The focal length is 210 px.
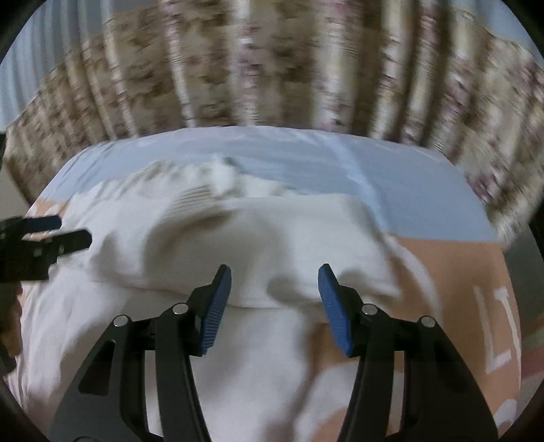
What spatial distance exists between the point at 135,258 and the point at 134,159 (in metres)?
0.265

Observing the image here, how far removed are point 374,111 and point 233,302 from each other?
552 mm

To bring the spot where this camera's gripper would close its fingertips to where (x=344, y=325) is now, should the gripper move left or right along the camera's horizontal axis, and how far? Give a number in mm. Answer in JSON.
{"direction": "right", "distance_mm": 27}

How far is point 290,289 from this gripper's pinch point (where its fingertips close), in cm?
2.8

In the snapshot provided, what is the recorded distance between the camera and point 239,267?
16.6 centimetres

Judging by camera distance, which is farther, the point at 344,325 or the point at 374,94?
the point at 374,94

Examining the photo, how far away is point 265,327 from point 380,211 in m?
0.178

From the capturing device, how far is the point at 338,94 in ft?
1.372

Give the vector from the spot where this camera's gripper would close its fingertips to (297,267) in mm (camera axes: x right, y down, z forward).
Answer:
(18, 1, 26)

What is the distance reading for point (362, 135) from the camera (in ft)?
1.699

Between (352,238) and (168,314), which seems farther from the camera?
(352,238)

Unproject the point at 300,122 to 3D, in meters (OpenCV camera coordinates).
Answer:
(0.082, -0.282, 0.575)

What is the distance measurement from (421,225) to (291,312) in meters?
0.190

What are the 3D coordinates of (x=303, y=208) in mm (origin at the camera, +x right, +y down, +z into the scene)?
(30, -8, 199)

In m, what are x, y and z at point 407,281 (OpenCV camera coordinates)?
(0.129, 0.062, 0.164)

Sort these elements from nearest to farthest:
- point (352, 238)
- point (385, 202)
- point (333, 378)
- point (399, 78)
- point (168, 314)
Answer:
point (168, 314) < point (333, 378) < point (352, 238) < point (385, 202) < point (399, 78)

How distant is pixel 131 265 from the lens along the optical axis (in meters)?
0.170

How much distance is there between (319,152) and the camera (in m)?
0.310

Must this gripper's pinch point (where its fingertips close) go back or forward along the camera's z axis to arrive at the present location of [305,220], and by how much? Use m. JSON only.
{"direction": "forward", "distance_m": 0.058}

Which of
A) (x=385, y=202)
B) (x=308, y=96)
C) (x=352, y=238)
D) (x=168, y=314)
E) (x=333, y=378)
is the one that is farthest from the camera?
(x=308, y=96)

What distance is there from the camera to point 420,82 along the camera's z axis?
330 millimetres

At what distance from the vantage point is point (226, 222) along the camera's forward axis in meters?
0.192

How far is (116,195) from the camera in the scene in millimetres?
261

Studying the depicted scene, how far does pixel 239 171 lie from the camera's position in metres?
0.266

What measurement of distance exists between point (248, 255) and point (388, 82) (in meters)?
0.495

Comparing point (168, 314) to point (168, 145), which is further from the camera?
point (168, 145)

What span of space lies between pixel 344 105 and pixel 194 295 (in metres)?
0.509
